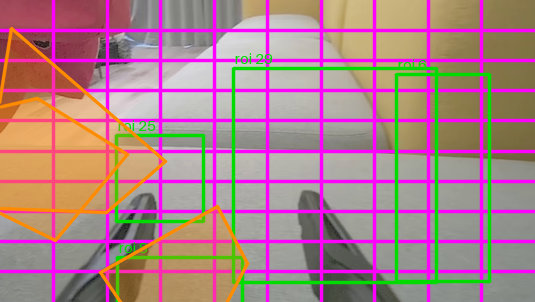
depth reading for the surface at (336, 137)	27.3 inches.
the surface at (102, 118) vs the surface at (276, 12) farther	The surface at (276, 12).
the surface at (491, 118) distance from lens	22.8 inches.
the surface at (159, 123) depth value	28.3 inches.
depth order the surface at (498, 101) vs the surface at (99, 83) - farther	The surface at (99, 83).
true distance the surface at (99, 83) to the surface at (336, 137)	84.2 inches.
